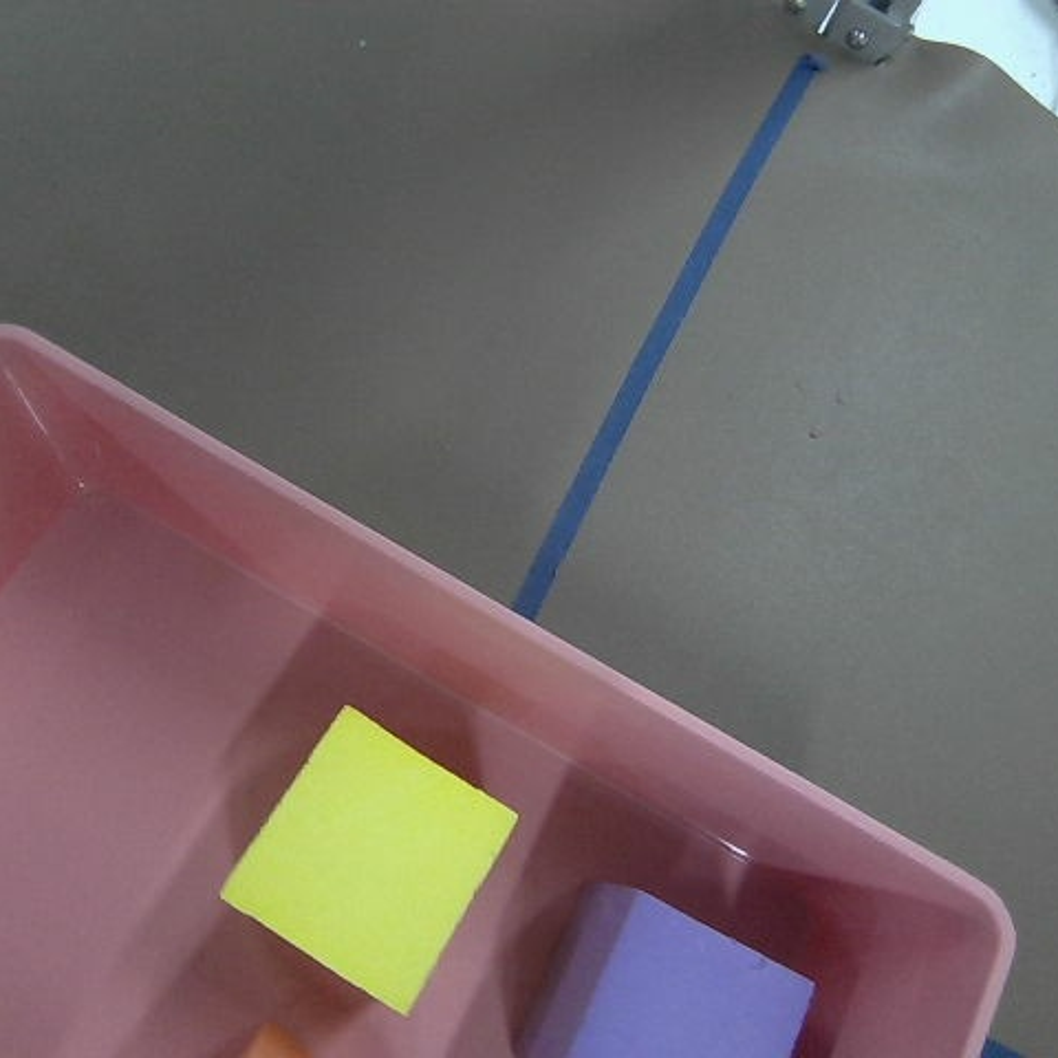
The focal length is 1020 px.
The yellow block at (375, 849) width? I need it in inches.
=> Roughly 2.4 inches.
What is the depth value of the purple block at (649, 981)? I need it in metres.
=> It's roughly 0.294 metres from the lens.
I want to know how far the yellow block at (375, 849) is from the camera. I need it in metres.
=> 0.289 metres, roughly.
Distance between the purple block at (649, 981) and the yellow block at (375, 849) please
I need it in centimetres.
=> Estimated: 8.7 centimetres.
